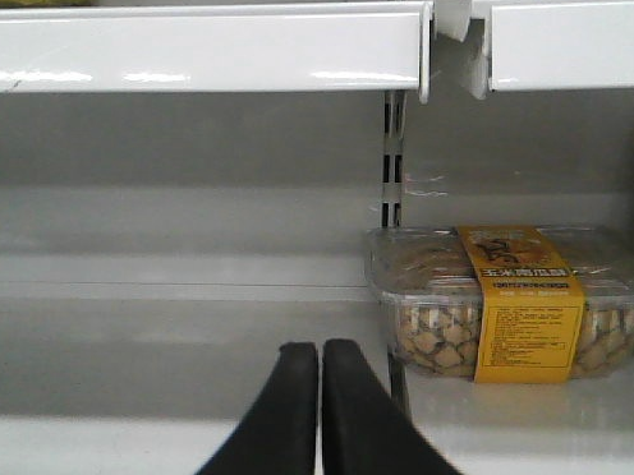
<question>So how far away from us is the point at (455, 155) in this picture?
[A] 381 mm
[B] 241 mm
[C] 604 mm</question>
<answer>C</answer>
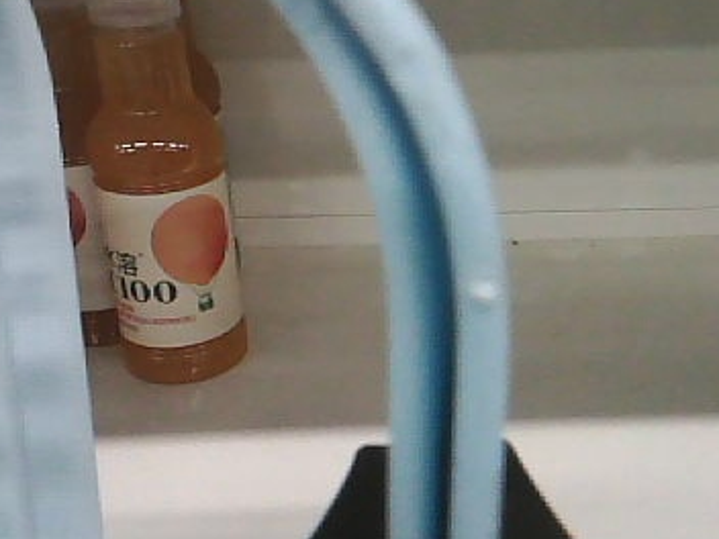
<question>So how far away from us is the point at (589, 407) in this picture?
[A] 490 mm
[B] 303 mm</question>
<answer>A</answer>
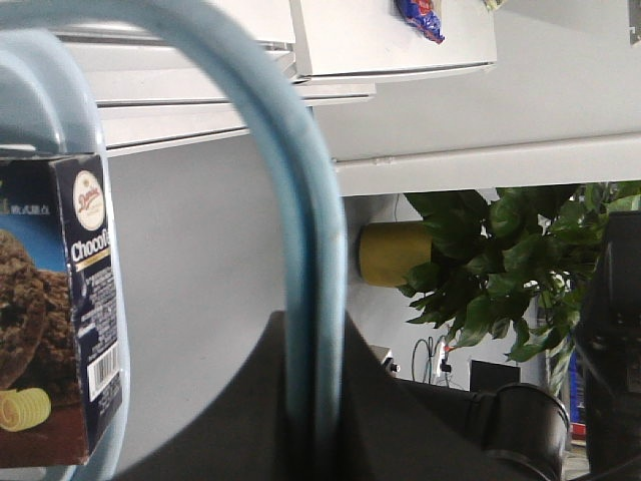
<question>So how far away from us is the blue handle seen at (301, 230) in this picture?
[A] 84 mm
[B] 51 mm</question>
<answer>A</answer>
